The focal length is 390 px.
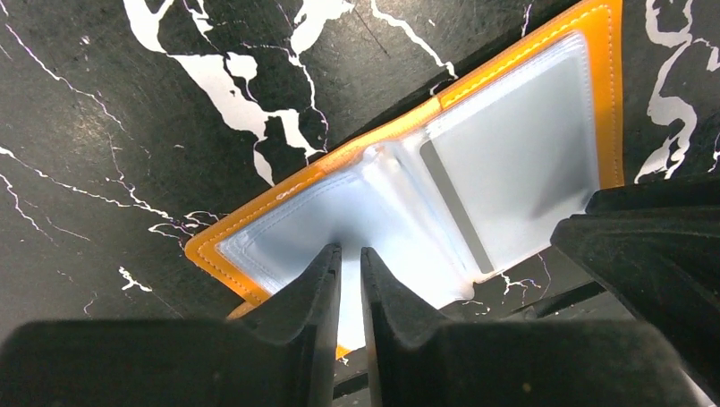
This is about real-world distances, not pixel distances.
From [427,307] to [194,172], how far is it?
8.1cm

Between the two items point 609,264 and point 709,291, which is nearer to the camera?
point 709,291

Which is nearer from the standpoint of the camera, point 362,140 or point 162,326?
point 162,326

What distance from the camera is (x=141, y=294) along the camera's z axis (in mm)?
146

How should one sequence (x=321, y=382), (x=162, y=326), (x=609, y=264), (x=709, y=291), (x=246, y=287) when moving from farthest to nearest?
(x=246, y=287) → (x=609, y=264) → (x=709, y=291) → (x=321, y=382) → (x=162, y=326)

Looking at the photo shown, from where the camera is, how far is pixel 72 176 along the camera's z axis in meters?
0.111

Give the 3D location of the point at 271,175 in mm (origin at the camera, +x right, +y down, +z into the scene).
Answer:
(-29, -9, 127)

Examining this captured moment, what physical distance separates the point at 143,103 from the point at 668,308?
16.6 cm

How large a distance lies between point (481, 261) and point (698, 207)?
81 mm

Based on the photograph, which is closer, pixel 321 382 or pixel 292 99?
pixel 321 382

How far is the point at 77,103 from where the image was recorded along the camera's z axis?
0.099 m

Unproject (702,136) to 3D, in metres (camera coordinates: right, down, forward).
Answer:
(0.148, -0.029, 0.168)

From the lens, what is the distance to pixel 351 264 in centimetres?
15.9

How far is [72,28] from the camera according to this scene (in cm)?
8.8

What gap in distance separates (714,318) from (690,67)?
91mm

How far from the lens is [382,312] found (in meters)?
0.082

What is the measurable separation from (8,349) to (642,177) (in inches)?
8.47

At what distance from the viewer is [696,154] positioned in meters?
0.175

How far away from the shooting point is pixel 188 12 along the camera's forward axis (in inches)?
3.64

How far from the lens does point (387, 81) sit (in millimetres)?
116

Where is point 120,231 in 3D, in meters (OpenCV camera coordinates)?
(-0.079, 0.009, 0.126)

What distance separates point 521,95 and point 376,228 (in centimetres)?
6.8

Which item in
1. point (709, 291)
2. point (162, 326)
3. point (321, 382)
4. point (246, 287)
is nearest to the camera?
point (162, 326)
